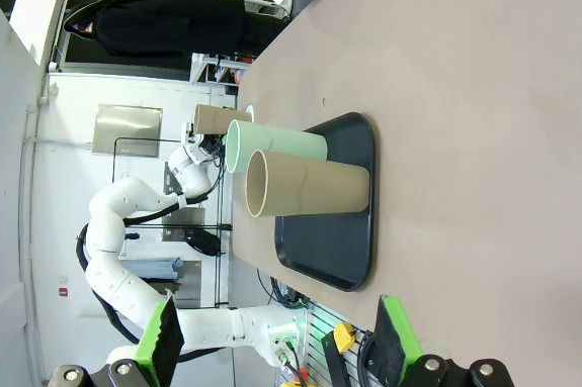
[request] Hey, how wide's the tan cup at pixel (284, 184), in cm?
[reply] 6.9 centimeters
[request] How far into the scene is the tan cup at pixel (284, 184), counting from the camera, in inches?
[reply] 17.0 inches
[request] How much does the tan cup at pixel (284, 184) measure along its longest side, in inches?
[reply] 6.6 inches
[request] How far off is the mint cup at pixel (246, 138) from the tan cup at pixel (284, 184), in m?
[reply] 0.146 meters
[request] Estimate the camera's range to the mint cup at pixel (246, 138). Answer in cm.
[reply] 54.4 centimeters
